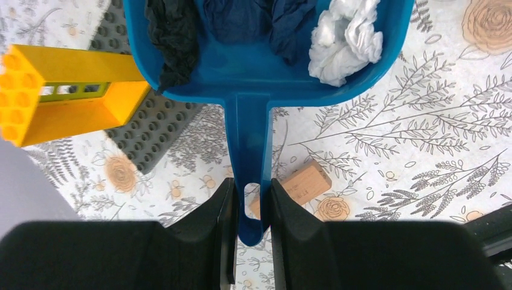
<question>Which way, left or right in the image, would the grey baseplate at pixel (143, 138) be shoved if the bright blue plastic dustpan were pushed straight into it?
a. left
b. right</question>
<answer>a.</answer>
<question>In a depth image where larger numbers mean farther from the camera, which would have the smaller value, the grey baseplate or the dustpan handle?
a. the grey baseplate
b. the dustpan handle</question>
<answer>b.</answer>
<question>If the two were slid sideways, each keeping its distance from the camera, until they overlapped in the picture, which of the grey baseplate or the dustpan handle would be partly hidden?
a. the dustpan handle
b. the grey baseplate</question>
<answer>b.</answer>
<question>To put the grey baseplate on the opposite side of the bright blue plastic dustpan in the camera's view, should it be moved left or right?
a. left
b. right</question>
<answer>b.</answer>
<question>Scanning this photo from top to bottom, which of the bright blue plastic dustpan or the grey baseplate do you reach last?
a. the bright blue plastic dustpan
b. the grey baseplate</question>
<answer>b.</answer>
